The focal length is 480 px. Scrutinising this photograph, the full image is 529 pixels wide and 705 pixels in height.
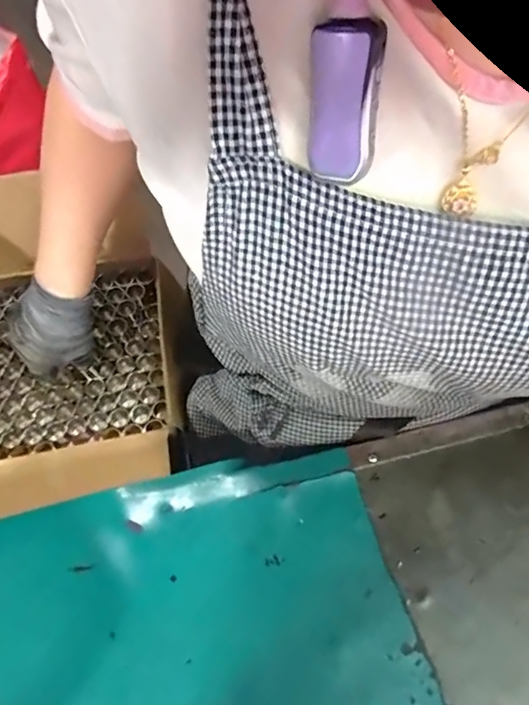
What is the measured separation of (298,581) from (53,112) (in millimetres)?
440

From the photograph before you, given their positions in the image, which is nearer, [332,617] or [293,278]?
[293,278]

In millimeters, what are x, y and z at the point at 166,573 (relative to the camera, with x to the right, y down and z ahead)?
(-78, 176, 382)

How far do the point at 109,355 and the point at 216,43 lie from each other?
47.9 cm

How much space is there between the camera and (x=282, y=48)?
18.0cm

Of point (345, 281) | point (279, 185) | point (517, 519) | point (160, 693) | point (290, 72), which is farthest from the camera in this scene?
point (517, 519)

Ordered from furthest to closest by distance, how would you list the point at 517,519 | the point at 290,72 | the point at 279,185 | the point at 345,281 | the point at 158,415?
the point at 158,415 > the point at 517,519 > the point at 345,281 > the point at 279,185 > the point at 290,72

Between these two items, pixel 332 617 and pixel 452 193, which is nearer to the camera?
pixel 452 193

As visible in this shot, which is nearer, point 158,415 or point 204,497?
point 204,497

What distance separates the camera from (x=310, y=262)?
0.723 ft

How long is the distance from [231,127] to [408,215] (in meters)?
0.082

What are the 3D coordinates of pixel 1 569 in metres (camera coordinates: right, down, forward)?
(-0.206, 0.171, 0.378)

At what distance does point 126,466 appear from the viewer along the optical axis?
19.86 inches

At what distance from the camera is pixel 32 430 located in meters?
0.578

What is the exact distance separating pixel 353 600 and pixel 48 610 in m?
0.235

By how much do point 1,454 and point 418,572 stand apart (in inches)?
18.57

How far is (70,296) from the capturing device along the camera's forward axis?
1.544 feet

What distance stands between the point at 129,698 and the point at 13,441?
0.335 m

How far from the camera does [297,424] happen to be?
442 mm

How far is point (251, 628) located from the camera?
365mm

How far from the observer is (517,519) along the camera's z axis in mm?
399

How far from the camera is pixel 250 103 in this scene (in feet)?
0.623

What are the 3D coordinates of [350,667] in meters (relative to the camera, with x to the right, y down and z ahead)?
(0.063, 0.233, 0.355)
